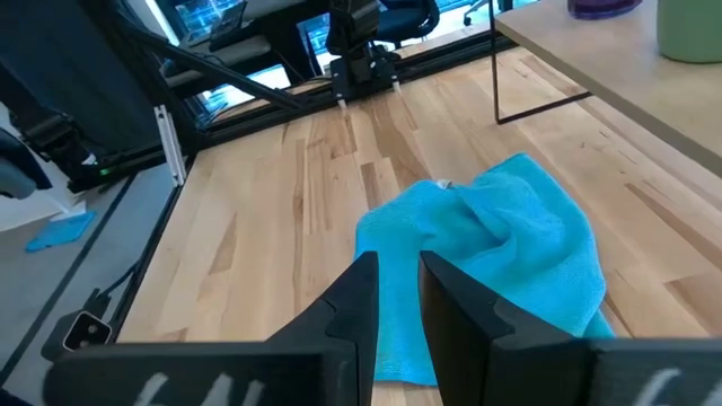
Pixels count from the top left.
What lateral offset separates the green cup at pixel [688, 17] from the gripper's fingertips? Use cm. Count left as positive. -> -19.5
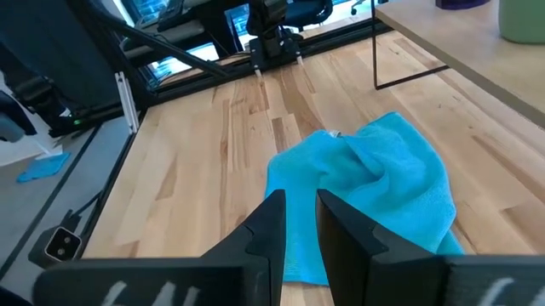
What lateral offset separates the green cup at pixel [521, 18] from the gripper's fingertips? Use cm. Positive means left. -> -20.0
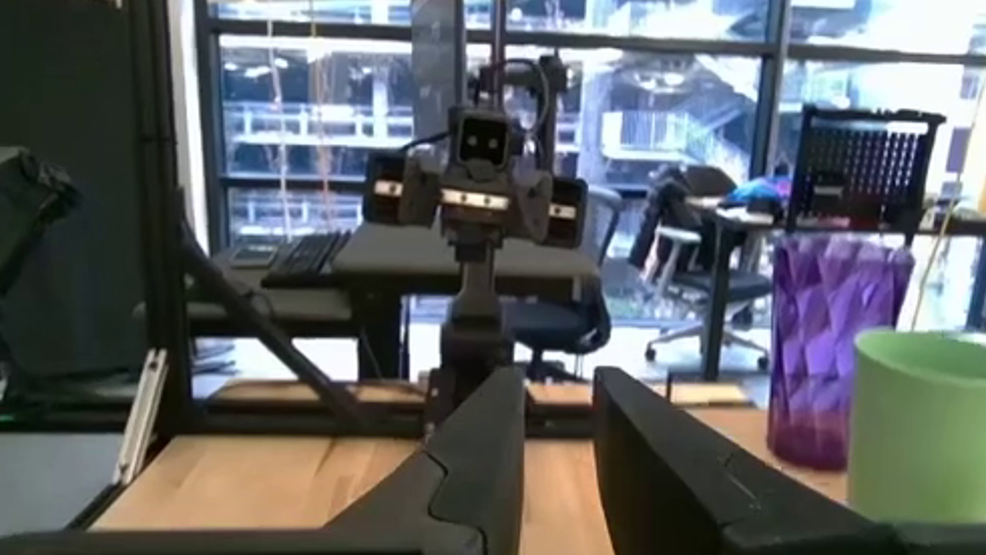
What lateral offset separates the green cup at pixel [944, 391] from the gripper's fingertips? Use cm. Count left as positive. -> -19.4
